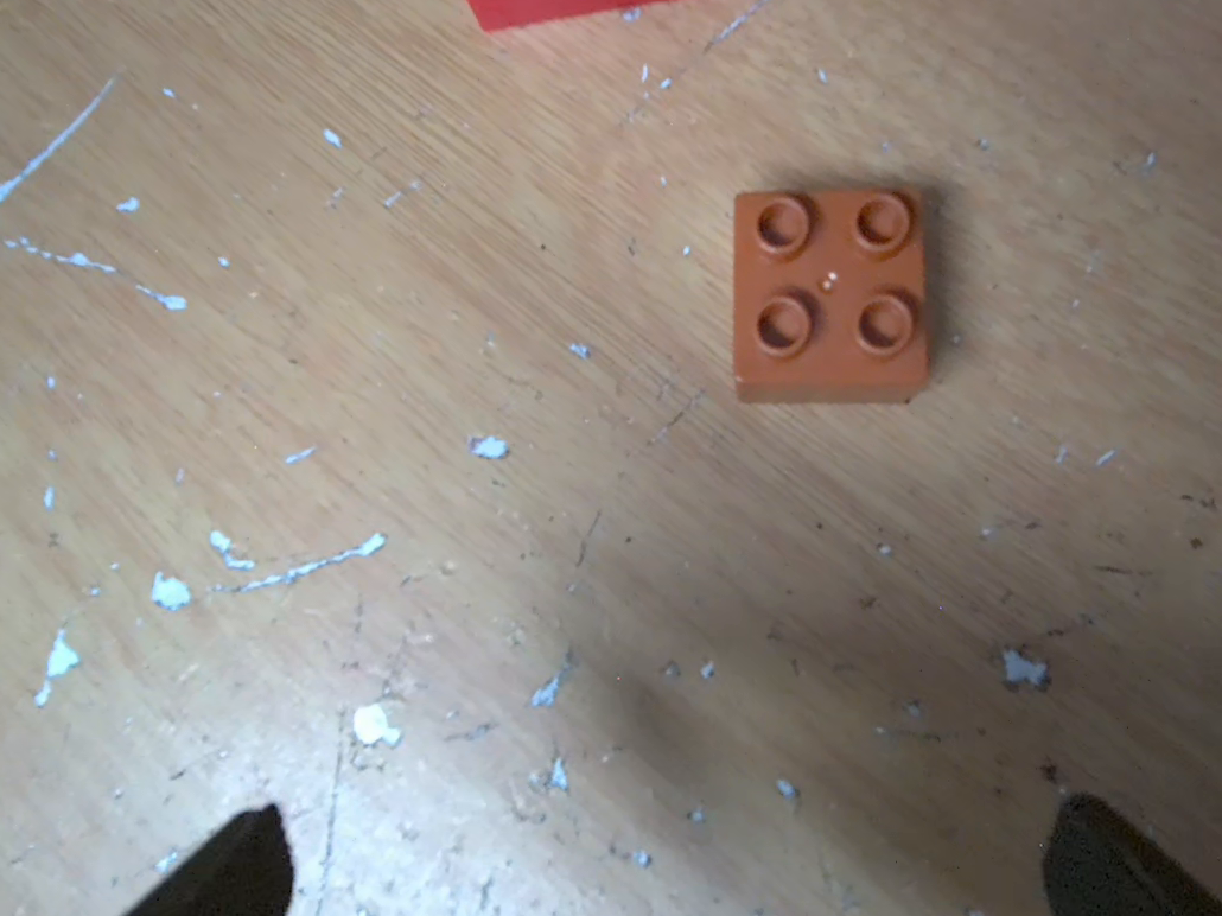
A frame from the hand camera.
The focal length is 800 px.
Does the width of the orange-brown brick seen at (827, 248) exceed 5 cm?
Nope
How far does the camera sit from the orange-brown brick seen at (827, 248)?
About 134 mm.
